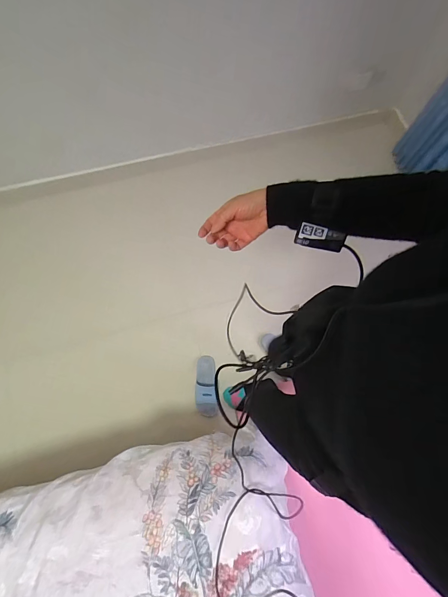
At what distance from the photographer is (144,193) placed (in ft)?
5.882

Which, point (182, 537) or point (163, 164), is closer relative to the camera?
point (182, 537)

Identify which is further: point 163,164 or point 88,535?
point 163,164

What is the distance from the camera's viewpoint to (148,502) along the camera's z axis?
75.8 centimetres

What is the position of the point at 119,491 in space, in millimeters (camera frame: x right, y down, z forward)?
(-260, 479, 786)

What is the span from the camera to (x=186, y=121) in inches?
56.38

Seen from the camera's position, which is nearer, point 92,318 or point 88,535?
point 88,535

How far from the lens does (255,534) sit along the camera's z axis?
739 millimetres

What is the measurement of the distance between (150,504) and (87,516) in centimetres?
15.0

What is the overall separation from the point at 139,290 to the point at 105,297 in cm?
22.5

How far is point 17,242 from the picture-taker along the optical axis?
1.743 m

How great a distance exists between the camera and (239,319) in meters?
1.354

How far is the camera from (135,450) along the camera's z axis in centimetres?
87.5

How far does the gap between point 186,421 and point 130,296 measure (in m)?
0.952

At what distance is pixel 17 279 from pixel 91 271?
397 millimetres

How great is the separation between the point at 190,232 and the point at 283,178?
2.238ft

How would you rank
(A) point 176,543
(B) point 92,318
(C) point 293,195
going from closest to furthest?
1. (C) point 293,195
2. (A) point 176,543
3. (B) point 92,318

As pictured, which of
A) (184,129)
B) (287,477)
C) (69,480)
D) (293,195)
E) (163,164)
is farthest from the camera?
(163,164)

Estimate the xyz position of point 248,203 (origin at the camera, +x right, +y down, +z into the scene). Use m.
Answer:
(0.038, -0.148, 0.490)

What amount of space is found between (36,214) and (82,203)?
0.242 m

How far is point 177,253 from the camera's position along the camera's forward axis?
2.051 meters

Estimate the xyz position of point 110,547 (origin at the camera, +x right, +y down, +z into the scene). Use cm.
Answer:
(-25.6, 56.2, 71.4)

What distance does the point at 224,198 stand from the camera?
2.022 m
